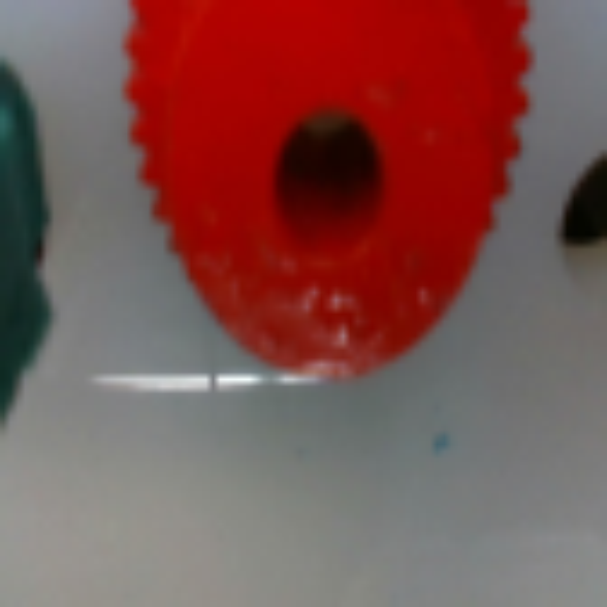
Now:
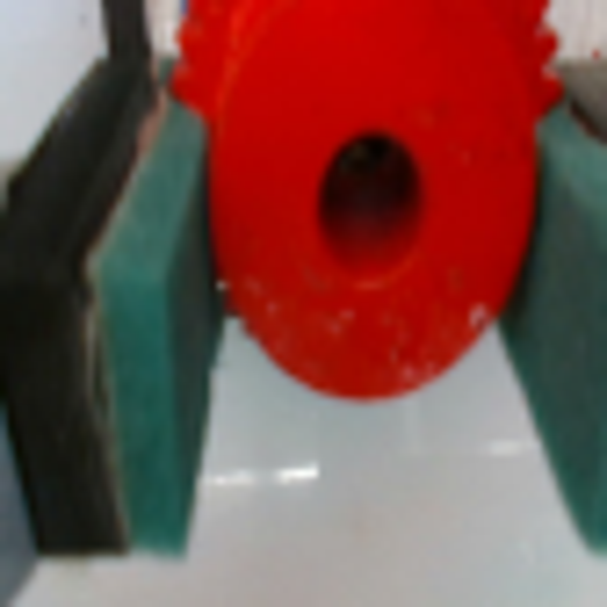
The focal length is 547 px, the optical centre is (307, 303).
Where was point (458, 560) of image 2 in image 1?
out of view
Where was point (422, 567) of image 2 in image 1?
out of view
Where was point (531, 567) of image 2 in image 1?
out of view
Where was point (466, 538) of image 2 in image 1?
out of view
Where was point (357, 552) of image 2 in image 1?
out of view
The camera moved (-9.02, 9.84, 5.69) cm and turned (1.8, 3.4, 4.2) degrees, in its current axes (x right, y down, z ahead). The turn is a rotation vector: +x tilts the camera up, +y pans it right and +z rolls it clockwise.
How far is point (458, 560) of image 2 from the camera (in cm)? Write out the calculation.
Match in image 1: out of view, so can't triangulate
Estimated depth ≈ 29.5 cm
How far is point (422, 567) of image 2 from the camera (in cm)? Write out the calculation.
Match in image 1: out of view, so can't triangulate
Estimated depth ≈ 29.5 cm
